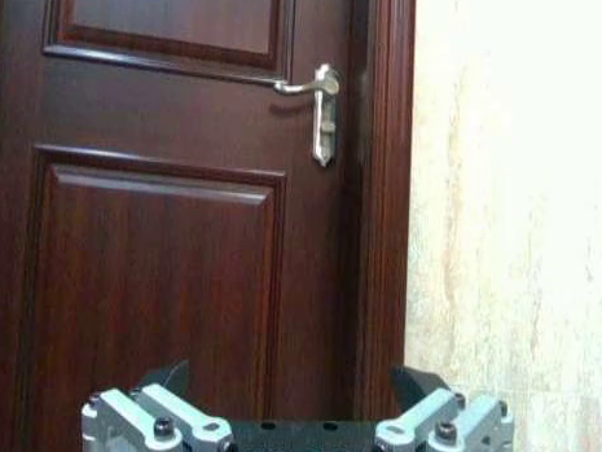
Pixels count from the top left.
range to the surface at (148, 40): 79 cm
silver door handle pixel: (317, 99)
the surface at (220, 161) z distance from camera: 81 cm
